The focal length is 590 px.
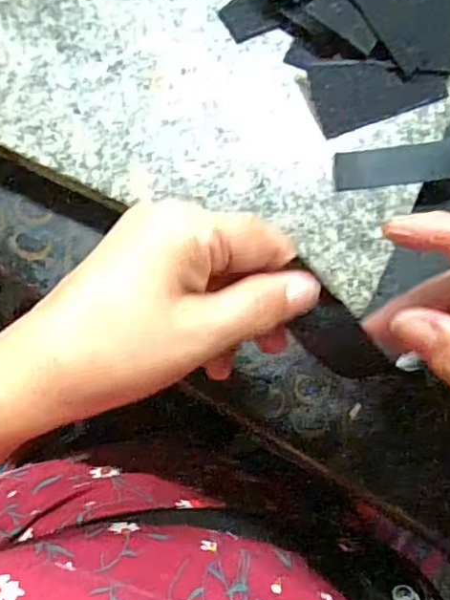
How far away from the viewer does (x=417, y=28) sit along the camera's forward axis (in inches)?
12.50

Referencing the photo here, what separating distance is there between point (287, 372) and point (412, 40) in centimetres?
16.8

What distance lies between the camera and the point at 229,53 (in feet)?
1.008

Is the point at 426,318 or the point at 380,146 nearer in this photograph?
the point at 426,318

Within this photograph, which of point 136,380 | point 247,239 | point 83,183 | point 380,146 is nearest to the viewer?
point 136,380

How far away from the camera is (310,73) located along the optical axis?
311 millimetres

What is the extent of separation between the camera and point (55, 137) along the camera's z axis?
28.4 centimetres

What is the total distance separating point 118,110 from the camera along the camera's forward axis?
292mm

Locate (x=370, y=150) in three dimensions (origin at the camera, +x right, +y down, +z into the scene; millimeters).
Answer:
(69, -70, 314)

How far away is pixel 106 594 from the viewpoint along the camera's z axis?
0.713 feet

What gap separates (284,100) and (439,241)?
0.378 feet

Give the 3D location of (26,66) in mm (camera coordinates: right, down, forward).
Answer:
(-94, -106, 287)

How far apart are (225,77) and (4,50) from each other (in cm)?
10.4

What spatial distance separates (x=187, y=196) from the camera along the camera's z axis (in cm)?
29.4

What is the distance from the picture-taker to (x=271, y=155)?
0.305 meters

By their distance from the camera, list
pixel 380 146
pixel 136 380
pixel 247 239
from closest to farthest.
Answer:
pixel 136 380
pixel 247 239
pixel 380 146

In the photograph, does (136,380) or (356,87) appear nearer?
(136,380)

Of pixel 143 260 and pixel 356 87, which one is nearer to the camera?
pixel 143 260

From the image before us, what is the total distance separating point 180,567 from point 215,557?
2.5 centimetres

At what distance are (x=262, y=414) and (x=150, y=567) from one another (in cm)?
9.6

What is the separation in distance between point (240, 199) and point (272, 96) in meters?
0.053

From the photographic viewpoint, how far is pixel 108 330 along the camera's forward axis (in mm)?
201

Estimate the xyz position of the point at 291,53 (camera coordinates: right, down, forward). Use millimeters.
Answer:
(30, -115, 312)
